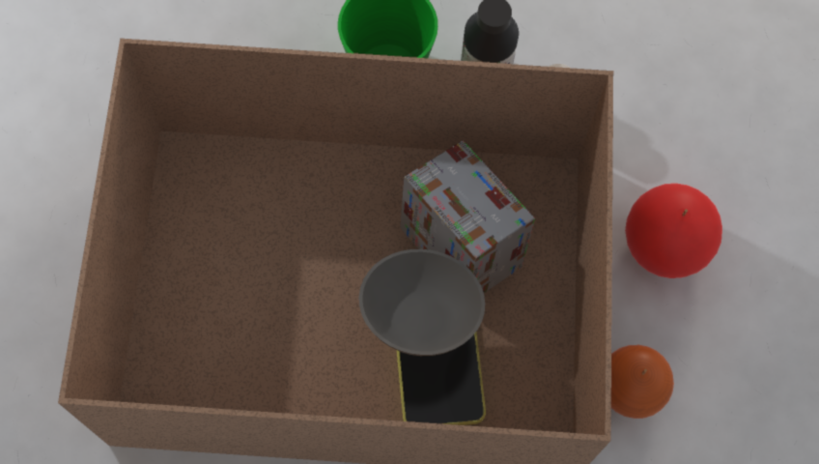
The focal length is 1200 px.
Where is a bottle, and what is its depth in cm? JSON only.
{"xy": [491, 34], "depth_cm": 105.9}
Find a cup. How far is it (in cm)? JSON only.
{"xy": [388, 27], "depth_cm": 114.3}
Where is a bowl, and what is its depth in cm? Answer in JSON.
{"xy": [421, 302], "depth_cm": 101.4}
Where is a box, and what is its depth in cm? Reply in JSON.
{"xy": [466, 215], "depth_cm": 100.0}
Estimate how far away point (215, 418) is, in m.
0.88
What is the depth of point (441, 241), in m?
1.02
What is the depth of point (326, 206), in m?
1.11
